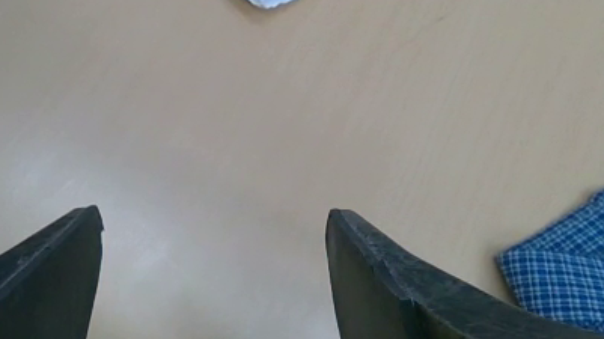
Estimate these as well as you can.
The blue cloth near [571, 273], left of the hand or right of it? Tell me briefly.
Easy: right.

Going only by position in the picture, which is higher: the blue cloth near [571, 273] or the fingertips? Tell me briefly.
The fingertips are higher in the picture.

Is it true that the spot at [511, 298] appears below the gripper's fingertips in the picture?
Yes.

